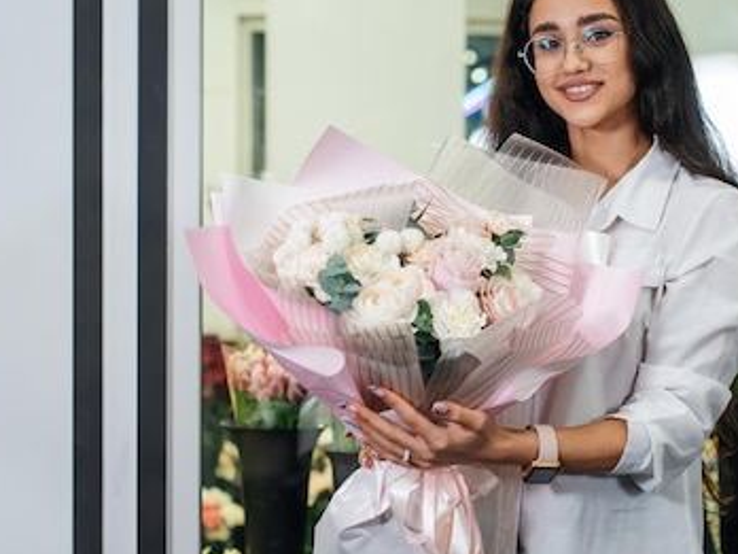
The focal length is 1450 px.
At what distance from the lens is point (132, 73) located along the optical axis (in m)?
2.29

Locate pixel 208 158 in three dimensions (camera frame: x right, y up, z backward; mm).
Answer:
(-258, 192, -2355)

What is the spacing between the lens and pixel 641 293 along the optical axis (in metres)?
1.78

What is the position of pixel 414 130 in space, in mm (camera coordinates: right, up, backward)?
(77, 246, -2435)

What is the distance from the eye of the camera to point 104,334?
7.55 feet

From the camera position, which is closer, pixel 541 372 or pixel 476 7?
pixel 541 372

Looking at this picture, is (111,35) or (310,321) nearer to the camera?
(310,321)

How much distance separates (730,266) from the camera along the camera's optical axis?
68.1 inches

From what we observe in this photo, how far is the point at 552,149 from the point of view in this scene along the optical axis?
1.90 meters

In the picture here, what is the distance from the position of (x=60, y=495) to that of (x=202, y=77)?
70 centimetres

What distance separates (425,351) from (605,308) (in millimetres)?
225

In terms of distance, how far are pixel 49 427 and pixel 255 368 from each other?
1.10 feet

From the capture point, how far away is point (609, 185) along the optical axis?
6.24 feet

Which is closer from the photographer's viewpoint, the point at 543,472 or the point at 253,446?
the point at 543,472

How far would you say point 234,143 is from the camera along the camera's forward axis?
2.37 meters

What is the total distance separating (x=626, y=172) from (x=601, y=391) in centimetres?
29

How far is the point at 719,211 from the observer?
1.76 metres

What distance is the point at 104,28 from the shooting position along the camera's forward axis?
7.50 feet

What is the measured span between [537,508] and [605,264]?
1.04 ft

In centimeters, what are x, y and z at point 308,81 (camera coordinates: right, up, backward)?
(-10, 33, -242)

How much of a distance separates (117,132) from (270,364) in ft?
1.45
